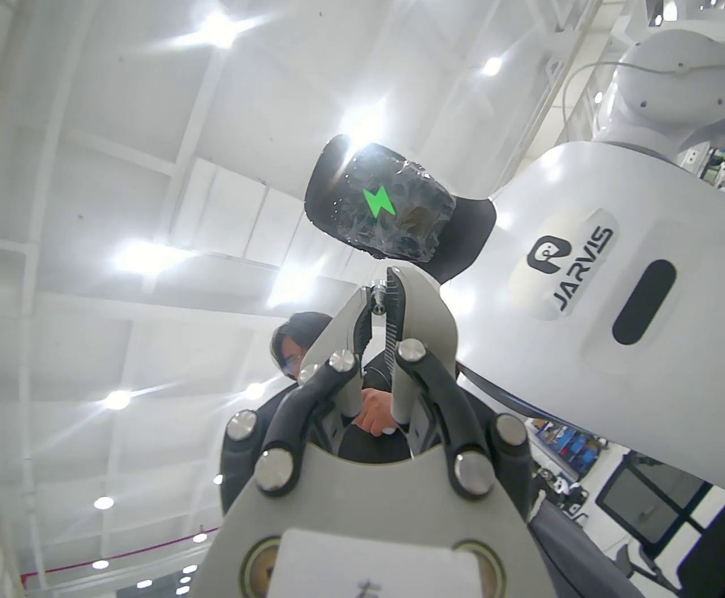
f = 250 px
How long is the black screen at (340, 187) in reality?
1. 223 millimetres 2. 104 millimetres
1

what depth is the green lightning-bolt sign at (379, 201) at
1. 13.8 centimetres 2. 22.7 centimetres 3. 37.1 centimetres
3

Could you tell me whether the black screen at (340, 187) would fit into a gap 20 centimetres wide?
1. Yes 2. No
1

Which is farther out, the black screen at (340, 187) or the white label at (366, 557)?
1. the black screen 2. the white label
1

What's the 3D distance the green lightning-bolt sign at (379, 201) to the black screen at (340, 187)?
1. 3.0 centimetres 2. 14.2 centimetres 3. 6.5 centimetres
3

